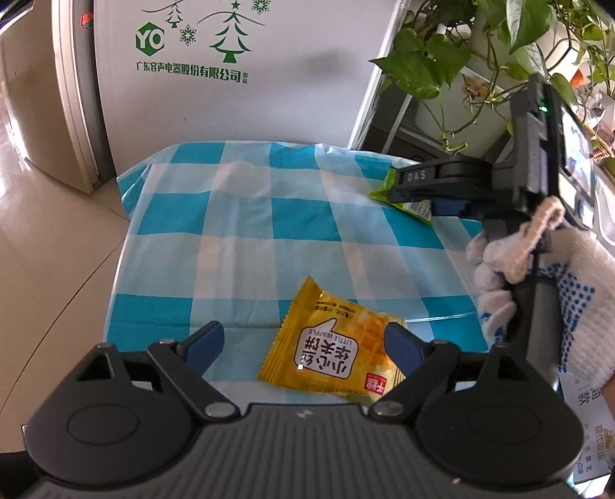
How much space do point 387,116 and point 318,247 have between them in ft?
1.52

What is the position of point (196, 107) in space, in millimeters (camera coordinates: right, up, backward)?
(-166, 232, -374)

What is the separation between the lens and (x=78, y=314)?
0.41 metres

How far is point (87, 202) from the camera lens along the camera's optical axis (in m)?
0.56

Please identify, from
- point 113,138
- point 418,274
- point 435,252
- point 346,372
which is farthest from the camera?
point 113,138

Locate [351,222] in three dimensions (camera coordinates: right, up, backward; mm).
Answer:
(43, 32, -259)

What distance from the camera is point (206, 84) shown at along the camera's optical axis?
339 millimetres

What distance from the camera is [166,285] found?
0.18 metres

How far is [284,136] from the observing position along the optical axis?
36.7 cm

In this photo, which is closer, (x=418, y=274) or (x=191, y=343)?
(x=191, y=343)

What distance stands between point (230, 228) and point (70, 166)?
612mm

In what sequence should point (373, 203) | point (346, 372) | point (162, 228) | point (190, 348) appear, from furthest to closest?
point (373, 203)
point (162, 228)
point (346, 372)
point (190, 348)

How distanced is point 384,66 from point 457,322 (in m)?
0.25

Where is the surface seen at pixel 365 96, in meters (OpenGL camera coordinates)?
(0.072, 0.191, -0.294)

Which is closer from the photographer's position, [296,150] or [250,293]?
[250,293]

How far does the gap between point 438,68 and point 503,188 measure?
15.9cm

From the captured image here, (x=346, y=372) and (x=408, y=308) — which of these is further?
(x=408, y=308)

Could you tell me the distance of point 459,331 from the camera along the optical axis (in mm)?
202

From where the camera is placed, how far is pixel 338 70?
27.9 centimetres

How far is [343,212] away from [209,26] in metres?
0.31

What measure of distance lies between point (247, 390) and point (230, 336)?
0.117ft

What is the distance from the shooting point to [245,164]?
0.29m

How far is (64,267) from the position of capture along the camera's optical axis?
1.480 ft
